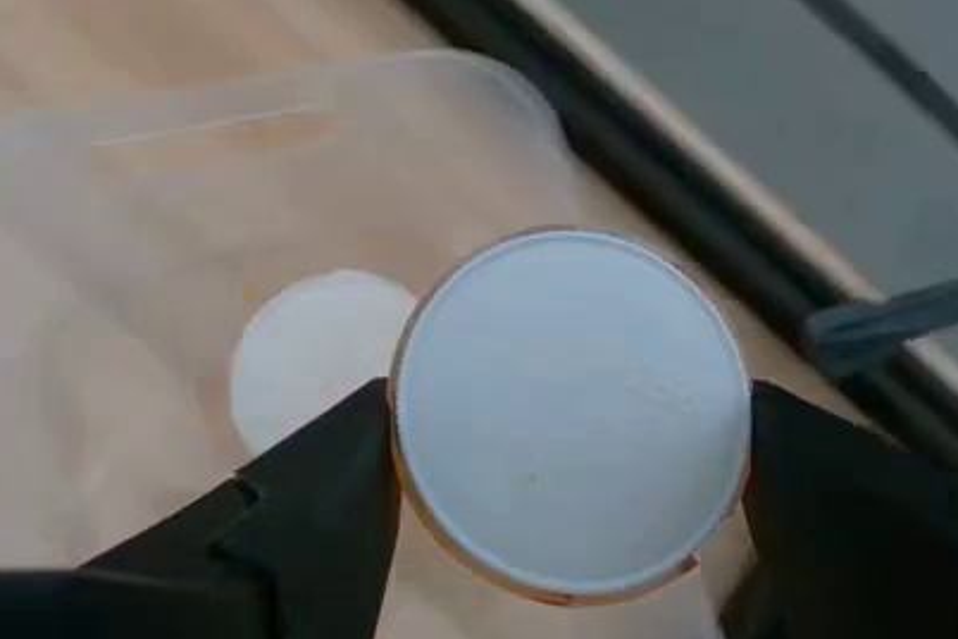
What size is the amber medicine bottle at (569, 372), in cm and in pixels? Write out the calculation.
Real size ≈ 4.5 cm
Edge pixels: (569, 232), (569, 602)
Size in the image = 602 - 232 = 370 px
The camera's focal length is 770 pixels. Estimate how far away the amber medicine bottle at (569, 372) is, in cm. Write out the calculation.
Distance = focal length · real size / size in the image = 770 · 4.5 / 370 = 9.4 cm
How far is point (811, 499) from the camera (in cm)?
8.2
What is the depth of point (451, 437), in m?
0.092
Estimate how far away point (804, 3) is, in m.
1.103
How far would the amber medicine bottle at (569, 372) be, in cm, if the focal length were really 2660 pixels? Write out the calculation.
Distance = focal length · real size / size in the image = 2660 · 4.5 / 370 = 32.4 cm
